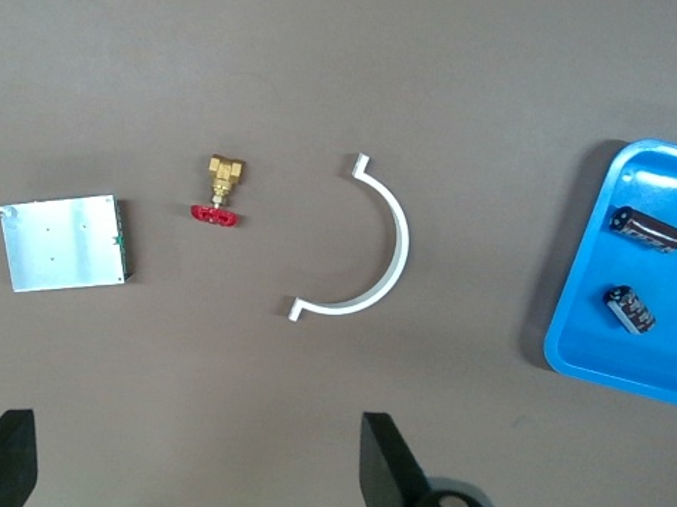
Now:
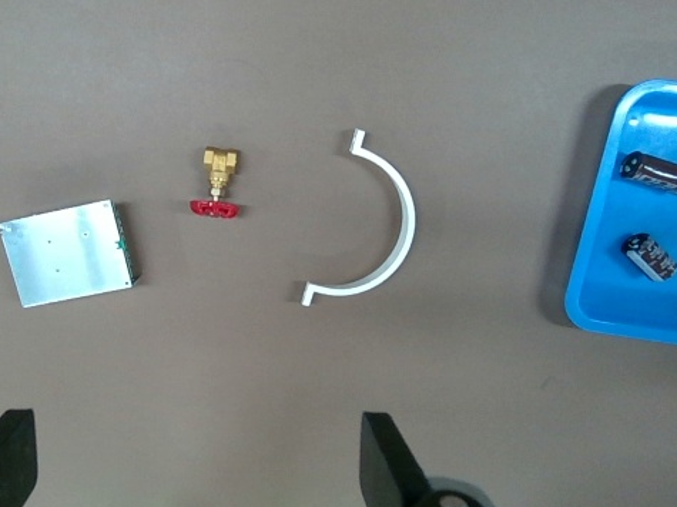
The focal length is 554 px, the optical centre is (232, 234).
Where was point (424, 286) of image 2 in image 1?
[409, 314]
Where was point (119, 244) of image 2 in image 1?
[116, 239]
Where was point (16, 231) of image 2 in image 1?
[16, 216]
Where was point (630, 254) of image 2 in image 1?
[611, 304]
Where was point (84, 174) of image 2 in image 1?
[90, 167]
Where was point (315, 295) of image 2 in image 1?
[303, 311]
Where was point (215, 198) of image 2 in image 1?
[216, 205]
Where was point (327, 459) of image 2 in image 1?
[296, 474]
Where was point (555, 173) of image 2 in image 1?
[547, 218]
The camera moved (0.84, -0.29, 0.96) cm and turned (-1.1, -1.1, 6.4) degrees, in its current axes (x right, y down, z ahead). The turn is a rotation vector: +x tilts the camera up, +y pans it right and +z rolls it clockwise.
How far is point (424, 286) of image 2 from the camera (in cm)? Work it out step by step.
Match in image 1: (409, 314)
Lens distortion: small
Corrected for the turn = (409, 314) rotated by (1.1, 1.1, -6.4) degrees = (428, 283)
Shift in x = 428 − 424 = 4 px, too small to triangulate
Depth by eye ≈ 62.1 cm
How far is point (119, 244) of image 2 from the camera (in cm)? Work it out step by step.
Match in image 1: (116, 239)
Lens distortion: small
Corrected for the turn = (116, 239) rotated by (1.1, 1.1, -6.4) degrees = (128, 241)
Shift in x = 128 − 119 = 9 px, too small to triangulate
Depth by eye ≈ 59.6 cm
